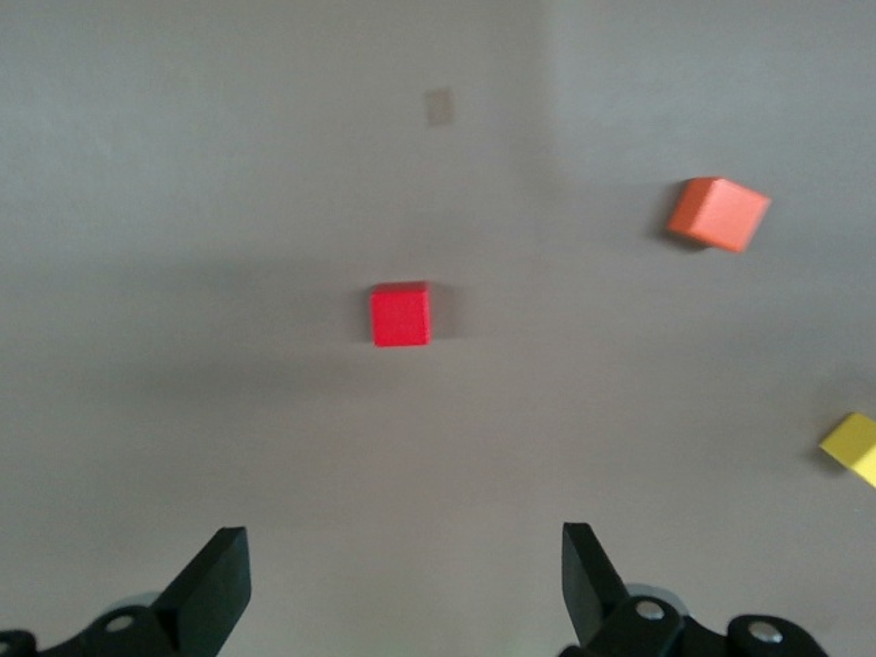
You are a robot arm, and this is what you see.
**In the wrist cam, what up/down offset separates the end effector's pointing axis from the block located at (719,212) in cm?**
up by 13.9 cm

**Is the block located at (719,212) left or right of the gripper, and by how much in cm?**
right by 24.1 cm

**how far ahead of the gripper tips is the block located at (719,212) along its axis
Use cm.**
29.0 cm

